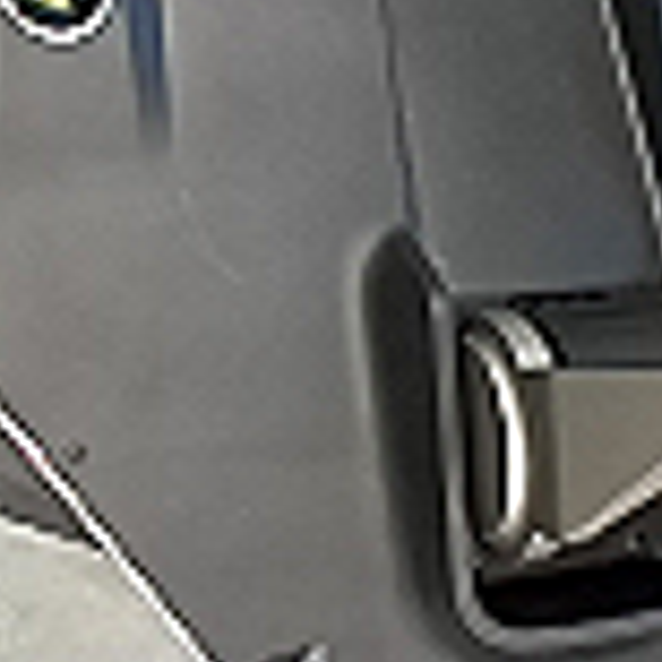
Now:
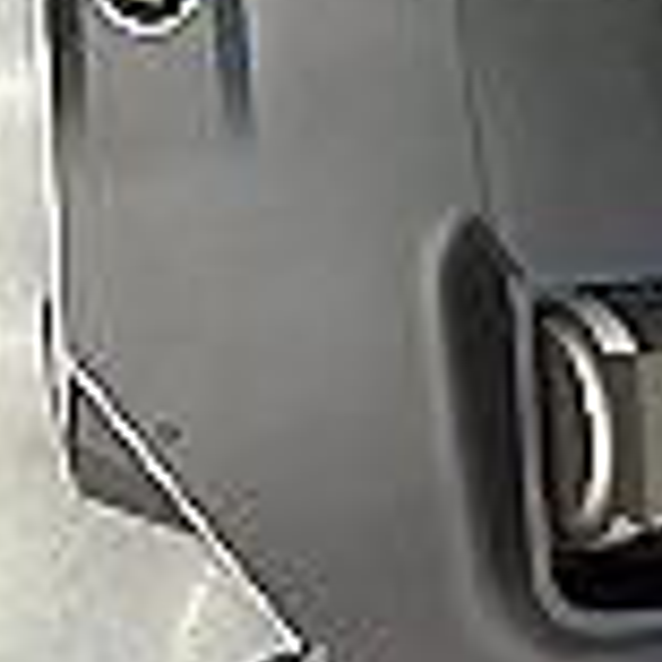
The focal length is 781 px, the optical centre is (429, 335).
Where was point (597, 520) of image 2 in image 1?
[517, 537]
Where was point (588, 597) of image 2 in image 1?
[512, 614]
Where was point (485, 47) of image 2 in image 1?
[416, 55]
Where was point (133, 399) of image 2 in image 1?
[39, 417]
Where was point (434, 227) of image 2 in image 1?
[357, 238]
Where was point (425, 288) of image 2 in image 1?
[348, 301]
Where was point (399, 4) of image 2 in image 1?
[323, 11]
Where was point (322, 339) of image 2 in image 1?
[241, 354]
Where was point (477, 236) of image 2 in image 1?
[400, 247]
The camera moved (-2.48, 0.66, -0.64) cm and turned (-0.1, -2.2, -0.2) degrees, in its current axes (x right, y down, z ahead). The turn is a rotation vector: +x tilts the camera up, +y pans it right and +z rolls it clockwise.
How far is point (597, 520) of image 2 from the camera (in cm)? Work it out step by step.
In image 1: (517, 537)
Lens distortion: small
Without the rotation = (517, 537) rotated by (0.1, 2.2, 0.2) degrees = (547, 537)
Disparity in x = 547 − 597 = -50 px
Pixels from centre = 547 − 429 = 118 px
Depth = (focal length × move right − pixels from centre × move ahead) / disparity = (781 × (-2.48) − 118 × (-0.64)) / (-50) = (-1936.88 − (-75.52)) / (-50) = -1861.36 / (-50) = 37.2 cm
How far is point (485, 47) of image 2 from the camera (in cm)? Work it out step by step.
In image 1: (416, 55)
Lens distortion: small
Without the rotation = (416, 55) rotated by (0.1, 2.2, 0.2) degrees = (447, 53)
Disparity in x = 447 − 485 = -38 px
Pixels from centre = 447 − 429 = 18 px
Depth = (focal length × move right − pixels from centre × move ahead) / disparity = (781 × (-2.48) − 18 × (-0.64)) / (-38) = (-1936.88 − (-11.52)) / (-38) = -1925.36 / (-38) = 50.7 cm
